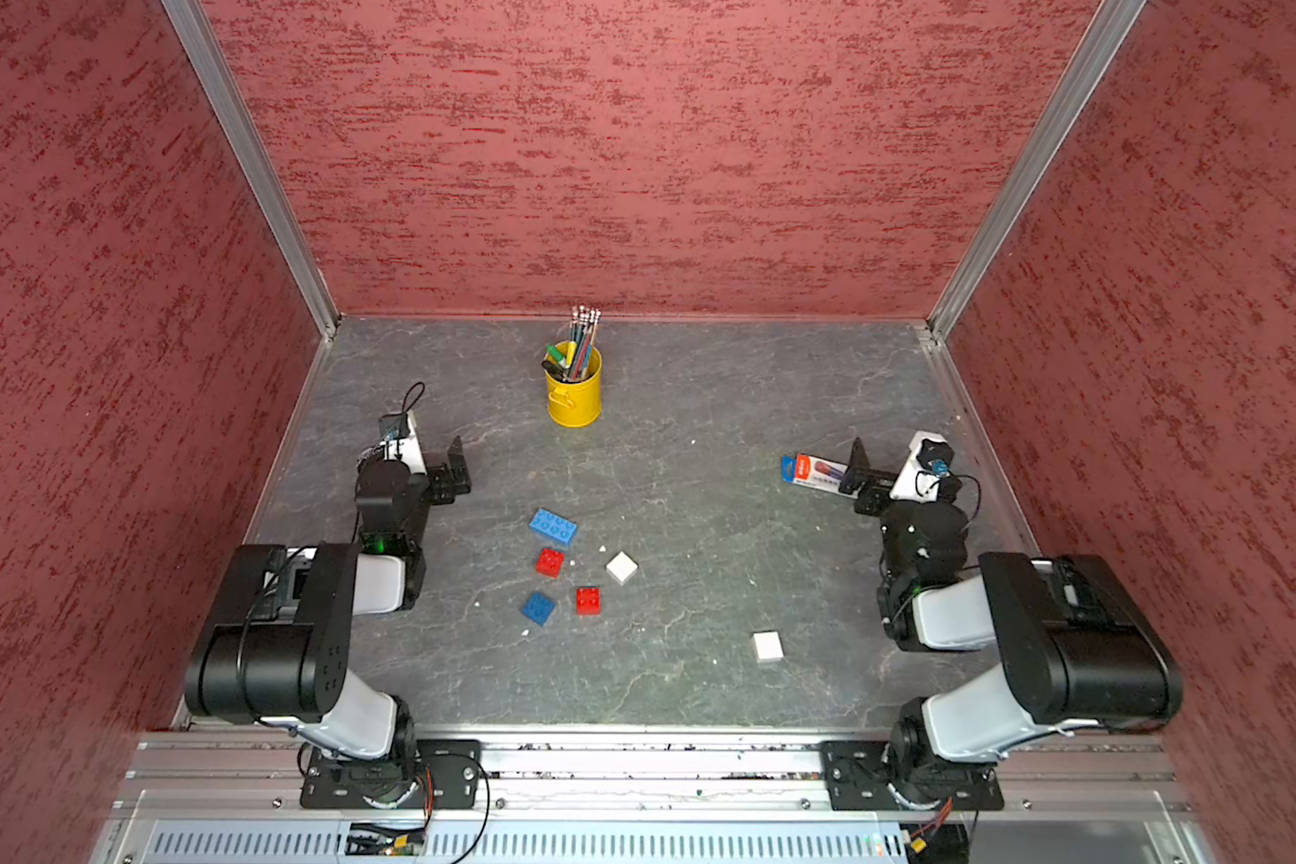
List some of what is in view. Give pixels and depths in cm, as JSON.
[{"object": "pens bundle in cup", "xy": [569, 362], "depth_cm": 101.8}]
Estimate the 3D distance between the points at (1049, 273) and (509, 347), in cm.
89.1
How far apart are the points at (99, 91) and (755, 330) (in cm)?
101.8
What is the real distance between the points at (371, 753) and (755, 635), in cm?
48.4
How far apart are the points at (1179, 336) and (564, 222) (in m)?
0.840
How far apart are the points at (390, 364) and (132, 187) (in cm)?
48.9
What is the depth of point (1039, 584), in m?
0.507
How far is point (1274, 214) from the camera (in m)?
0.648
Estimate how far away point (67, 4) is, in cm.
66.6
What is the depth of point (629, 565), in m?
0.909
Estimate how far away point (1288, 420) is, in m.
0.634
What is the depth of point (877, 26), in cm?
84.7
